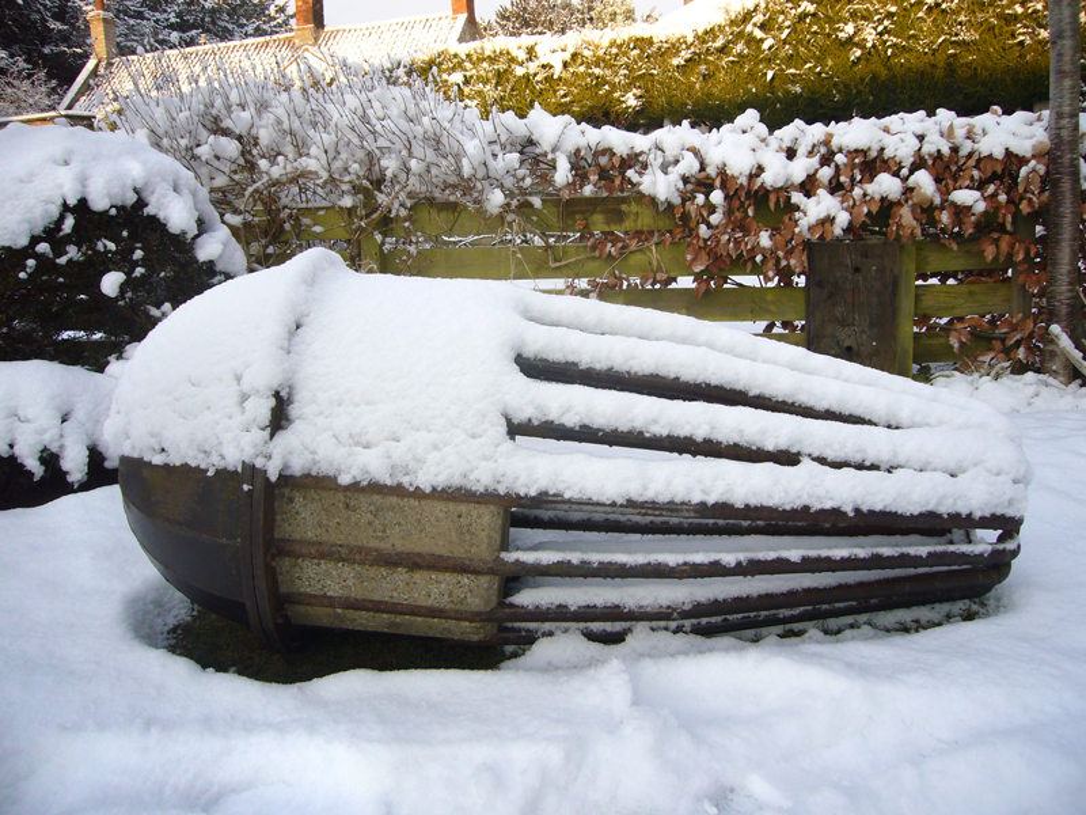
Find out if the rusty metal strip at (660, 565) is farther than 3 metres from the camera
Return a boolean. False
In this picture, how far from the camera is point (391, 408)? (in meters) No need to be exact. ~1.5 metres
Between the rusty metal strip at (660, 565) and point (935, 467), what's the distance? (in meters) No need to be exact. ~0.7 metres
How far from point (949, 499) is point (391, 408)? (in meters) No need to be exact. ~1.2 metres
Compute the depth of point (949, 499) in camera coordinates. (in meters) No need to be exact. ~1.6 metres
